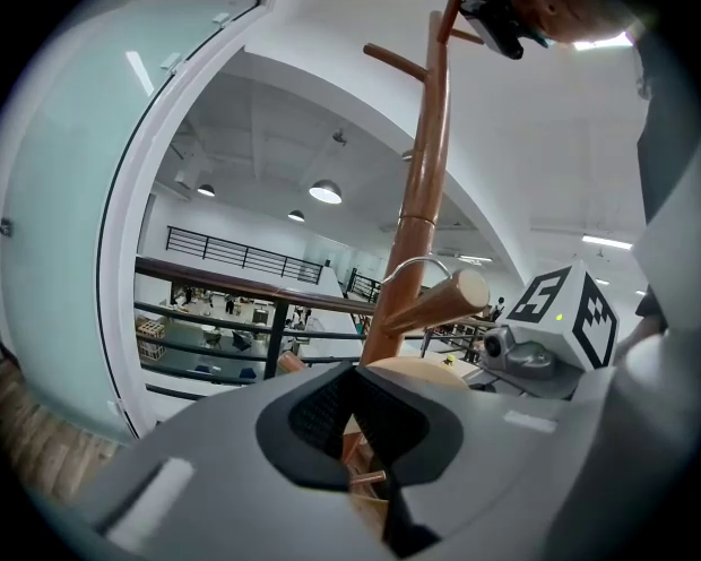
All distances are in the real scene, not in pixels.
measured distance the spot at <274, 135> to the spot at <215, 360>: 595cm
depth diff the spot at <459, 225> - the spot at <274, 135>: 136cm
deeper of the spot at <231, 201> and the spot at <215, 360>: The spot at <231, 201>
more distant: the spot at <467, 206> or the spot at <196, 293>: The spot at <196, 293>
